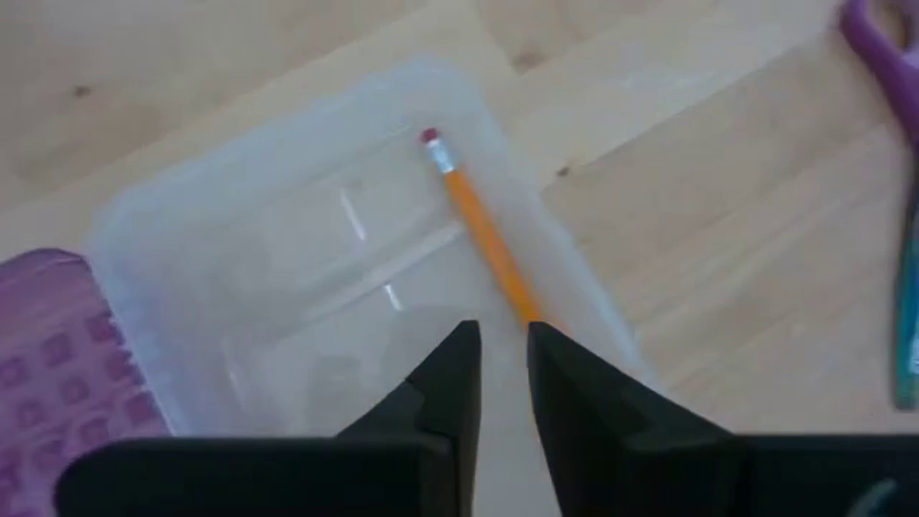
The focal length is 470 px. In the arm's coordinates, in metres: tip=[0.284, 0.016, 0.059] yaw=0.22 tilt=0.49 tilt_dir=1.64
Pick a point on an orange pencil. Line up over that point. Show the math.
Orange pencil: at (483, 230)
Spot straight below the gripper: (474, 336)
Offset right in the image ≈ 0.003 m
Offset up in the image ≈ 0.041 m
Image right, in the arm's axes = (cos(yaw), sin(yaw)) = (cos(0.22), sin(0.22)) = (0.976, 0.218)
Image up, in the arm's axes = (-sin(yaw), cos(yaw)) = (-0.218, 0.976)
Move = offset right × image right + offset up × image up = 0.003 × (0.976, 0.218) + 0.041 × (-0.218, 0.976) = (-0.006, 0.041) m
New position = tip + move = (0.284, 0.016) + (-0.006, 0.041) = (0.278, 0.057) m
Length of the move = √((-0.006)² + 0.041²) = 0.041 m
Lined up before the move (within 0.02 m)? 0.041 ≥ 0.02, so no
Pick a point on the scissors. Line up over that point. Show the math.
Scissors: at (892, 62)
Spot straight below the gripper: (474, 336)
Offset right in the image ≈ 0.177 m
Offset up in the image ≈ 0.115 m
Image right, in the arm's axes = (cos(yaw), sin(yaw)) = (cos(0.22), sin(0.22)) = (0.976, 0.218)
Image up, in the arm's axes = (-sin(yaw), cos(yaw)) = (-0.218, 0.976)
Move = offset right × image right + offset up × image up = 0.177 × (0.976, 0.218) + 0.115 × (-0.218, 0.976) = (0.148, 0.151) m
New position = tip + move = (0.284, 0.016) + (0.148, 0.151) = (0.432, 0.167) m
Length of the move = √(0.148² + 0.151²) = 0.211 m
Lined up before the move (within 0.02 m)? 0.211 ≥ 0.02, so no
